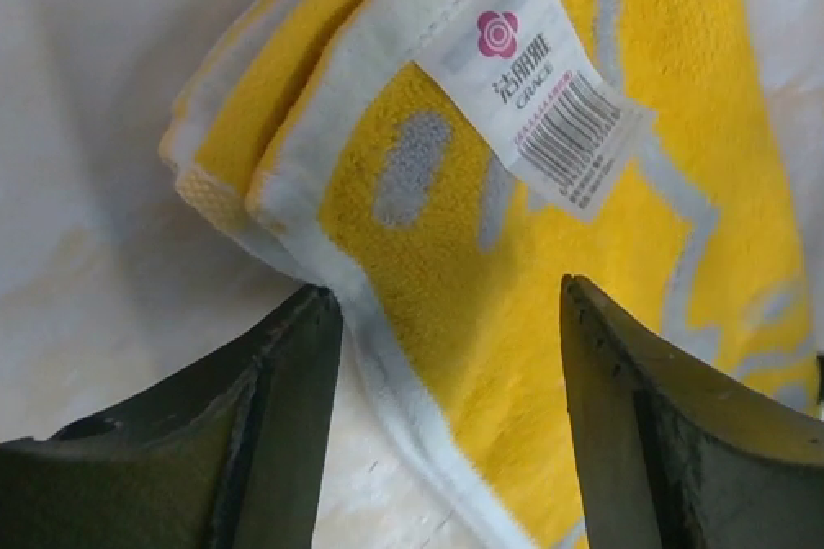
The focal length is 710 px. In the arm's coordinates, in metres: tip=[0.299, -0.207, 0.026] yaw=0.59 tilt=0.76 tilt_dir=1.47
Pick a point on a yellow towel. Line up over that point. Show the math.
Yellow towel: at (332, 162)
Going straight down, the gripper lands at: (440, 288)
Gap right in the picture ~ -0.024 m
Gap up in the picture ~ 0.032 m
Picture right, in the arm's axes = (cos(yaw), sin(yaw)) = (cos(0.59), sin(0.59)) = (0.831, 0.556)
Picture up, in the arm's axes = (-sin(yaw), cos(yaw)) = (-0.556, 0.831)
Move = gap right * picture right + gap up * picture up = -0.024 * (0.831, 0.556) + 0.032 * (-0.556, 0.831) = (-0.038, 0.013) m
Target = tip + move = (0.299, -0.207) + (-0.038, 0.013) = (0.261, -0.194) m
Distance to move = sqrt((-0.038)**2 + 0.013**2) = 0.040 m
Lined up before the move (within 0.02 m)? 0.040 >= 0.02, so no
